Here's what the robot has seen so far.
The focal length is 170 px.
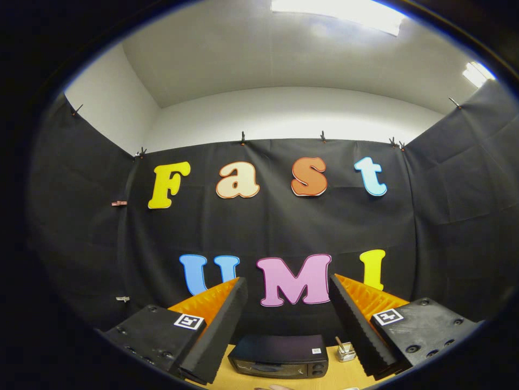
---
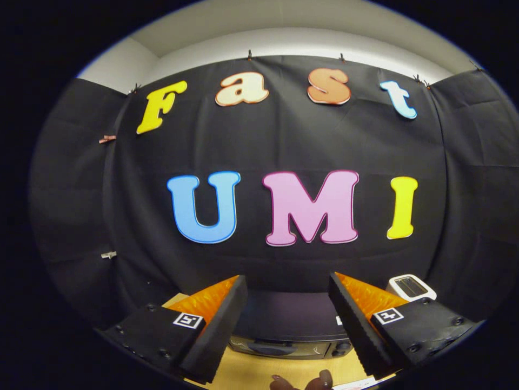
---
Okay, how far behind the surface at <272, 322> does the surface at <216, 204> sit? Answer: 247 mm
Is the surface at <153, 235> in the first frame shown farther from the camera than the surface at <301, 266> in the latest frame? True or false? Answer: true
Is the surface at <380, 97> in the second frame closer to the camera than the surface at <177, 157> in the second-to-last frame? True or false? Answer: true
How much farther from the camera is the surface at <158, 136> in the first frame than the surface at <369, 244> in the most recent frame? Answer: 947 mm
